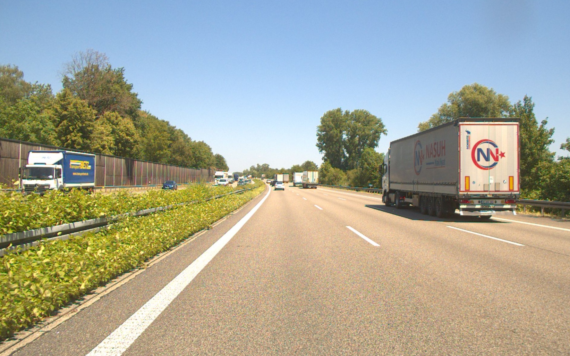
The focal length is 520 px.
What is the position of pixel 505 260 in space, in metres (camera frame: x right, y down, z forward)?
(4.46, 1.59, 10.37)

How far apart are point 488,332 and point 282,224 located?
14070 mm

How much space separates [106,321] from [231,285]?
223 centimetres

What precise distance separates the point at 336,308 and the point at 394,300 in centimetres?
88

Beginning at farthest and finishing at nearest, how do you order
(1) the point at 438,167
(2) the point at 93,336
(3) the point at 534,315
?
(1) the point at 438,167 → (3) the point at 534,315 → (2) the point at 93,336

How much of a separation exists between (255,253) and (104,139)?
63.6 meters

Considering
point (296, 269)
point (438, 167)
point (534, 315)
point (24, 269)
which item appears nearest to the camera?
point (534, 315)

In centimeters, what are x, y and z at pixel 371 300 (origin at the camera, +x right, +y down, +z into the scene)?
(113, 153, 674)

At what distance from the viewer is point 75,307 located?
6.50 m

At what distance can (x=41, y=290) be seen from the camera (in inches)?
234

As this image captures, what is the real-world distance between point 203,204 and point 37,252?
15.9 metres

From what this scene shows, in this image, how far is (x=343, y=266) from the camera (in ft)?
31.4

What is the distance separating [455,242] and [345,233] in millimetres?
3492

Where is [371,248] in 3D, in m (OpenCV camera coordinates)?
(2.08, 1.61, 12.32)

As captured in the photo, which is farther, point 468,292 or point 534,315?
point 468,292

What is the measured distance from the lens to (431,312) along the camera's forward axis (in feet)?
20.0

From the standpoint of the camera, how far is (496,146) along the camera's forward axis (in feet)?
65.1

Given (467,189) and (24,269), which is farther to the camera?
(467,189)

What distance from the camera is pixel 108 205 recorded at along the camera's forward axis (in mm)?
12121

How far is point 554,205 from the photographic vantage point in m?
25.3

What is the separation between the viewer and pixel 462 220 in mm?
21747

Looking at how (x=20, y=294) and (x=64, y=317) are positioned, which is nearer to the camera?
(x=20, y=294)

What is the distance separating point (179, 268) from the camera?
9390 mm
